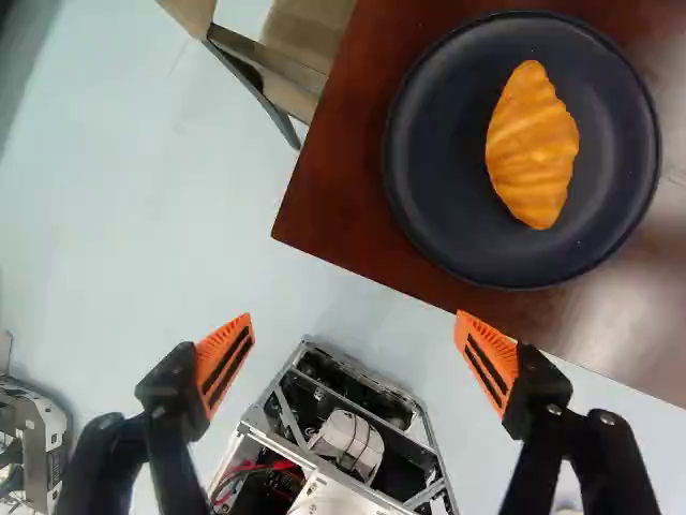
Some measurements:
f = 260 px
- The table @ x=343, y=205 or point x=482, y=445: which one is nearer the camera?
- the table @ x=343, y=205
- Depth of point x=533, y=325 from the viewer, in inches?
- 10.2 inches
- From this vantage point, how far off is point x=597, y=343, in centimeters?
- 25.7 centimeters
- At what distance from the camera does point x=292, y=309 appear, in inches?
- 40.0 inches
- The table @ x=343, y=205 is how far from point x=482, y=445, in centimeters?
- 122.3 centimeters
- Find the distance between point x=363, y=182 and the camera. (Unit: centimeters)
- 26.3 centimeters
